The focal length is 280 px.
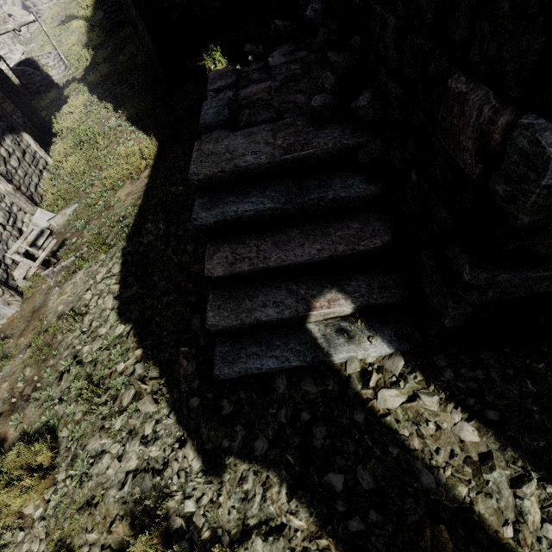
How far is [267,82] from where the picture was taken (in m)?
4.74

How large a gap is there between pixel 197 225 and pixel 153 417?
7.92 ft

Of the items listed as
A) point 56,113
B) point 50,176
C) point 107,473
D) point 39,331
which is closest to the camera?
point 107,473

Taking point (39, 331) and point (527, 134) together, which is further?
point (39, 331)

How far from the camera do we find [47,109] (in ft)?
36.1

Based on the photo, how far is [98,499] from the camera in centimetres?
307

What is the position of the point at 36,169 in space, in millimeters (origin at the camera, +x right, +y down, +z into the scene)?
(-6270, -2791, 7230)

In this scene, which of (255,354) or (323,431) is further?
(255,354)

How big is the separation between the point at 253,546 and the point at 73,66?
56.6ft

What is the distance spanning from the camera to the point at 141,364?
147 inches

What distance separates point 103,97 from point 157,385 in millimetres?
10248

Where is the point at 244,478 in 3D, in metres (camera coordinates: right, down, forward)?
(-0.32, 2.06, 2.81)

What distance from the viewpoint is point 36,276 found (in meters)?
5.46

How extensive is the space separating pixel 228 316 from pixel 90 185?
232 inches

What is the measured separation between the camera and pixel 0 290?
4855mm

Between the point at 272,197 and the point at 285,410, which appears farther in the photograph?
the point at 272,197

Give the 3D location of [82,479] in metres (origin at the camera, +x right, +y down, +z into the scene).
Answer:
(-2.27, 2.38, 3.23)

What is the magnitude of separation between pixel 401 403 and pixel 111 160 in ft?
26.0

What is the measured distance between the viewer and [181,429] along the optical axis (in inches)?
126

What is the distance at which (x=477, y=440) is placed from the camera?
2.48 metres

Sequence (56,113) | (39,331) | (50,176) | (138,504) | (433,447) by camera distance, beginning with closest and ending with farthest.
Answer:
(433,447), (138,504), (39,331), (50,176), (56,113)

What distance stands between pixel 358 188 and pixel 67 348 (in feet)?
15.8

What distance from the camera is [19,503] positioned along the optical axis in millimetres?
3090
